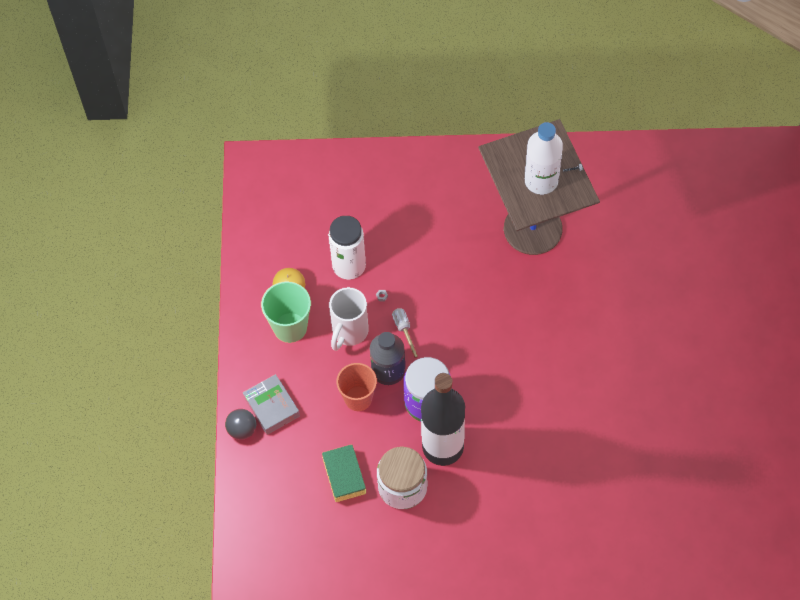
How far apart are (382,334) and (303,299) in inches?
7.45

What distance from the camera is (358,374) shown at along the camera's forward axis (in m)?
3.20

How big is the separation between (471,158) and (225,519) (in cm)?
86.6

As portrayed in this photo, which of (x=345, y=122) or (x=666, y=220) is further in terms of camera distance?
(x=345, y=122)

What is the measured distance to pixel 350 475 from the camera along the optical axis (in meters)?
3.13

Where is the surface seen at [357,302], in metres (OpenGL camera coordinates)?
(-0.079, -0.005, -3.247)

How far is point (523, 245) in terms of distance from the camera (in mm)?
3351

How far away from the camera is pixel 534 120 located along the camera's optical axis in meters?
4.30

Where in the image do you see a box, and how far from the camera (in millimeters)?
(271, 404), 3196 millimeters

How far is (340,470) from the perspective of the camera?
313.7 cm

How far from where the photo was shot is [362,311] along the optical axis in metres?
3.27

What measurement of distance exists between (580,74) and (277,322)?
4.575ft

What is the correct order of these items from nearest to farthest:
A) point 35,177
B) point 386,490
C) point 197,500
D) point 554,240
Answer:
1. point 386,490
2. point 554,240
3. point 197,500
4. point 35,177

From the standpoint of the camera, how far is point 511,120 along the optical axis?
430.1 centimetres

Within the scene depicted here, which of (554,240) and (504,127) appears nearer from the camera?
(554,240)

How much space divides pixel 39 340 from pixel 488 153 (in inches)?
53.93

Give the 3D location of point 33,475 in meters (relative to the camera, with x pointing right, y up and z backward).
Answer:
(-0.819, -0.392, -3.924)

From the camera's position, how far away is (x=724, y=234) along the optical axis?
11.028 ft

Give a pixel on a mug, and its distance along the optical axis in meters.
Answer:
(348,318), 3.296 meters
